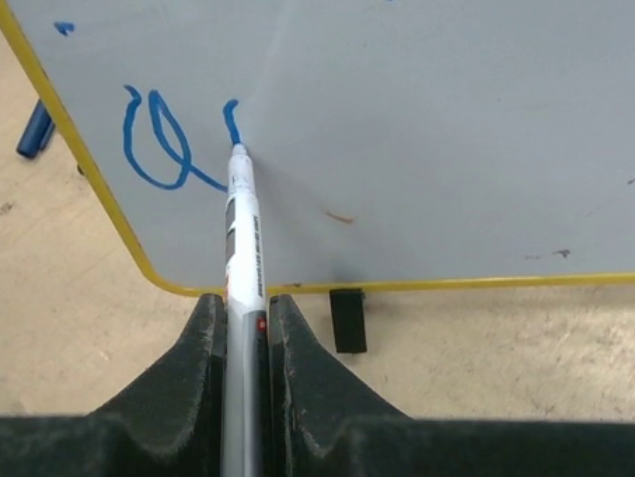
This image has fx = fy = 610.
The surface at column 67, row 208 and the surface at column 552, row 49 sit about 25cm from each other.
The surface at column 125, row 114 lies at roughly 19cm from the camera.
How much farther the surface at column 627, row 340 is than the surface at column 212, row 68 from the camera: 7cm.
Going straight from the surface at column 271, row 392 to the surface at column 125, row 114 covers 12cm.
